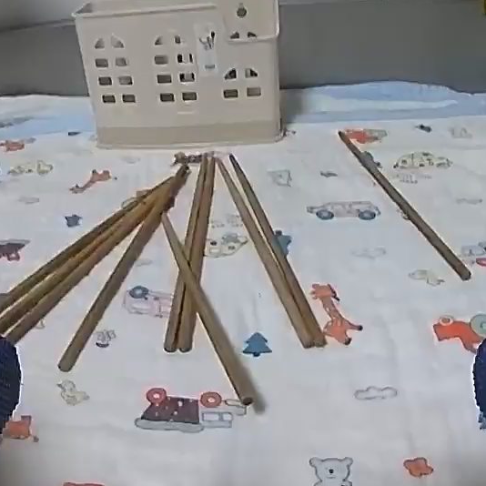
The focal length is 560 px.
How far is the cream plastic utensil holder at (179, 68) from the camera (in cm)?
55.1
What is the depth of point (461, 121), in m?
0.569
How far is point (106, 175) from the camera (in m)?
0.520
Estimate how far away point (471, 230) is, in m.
0.398
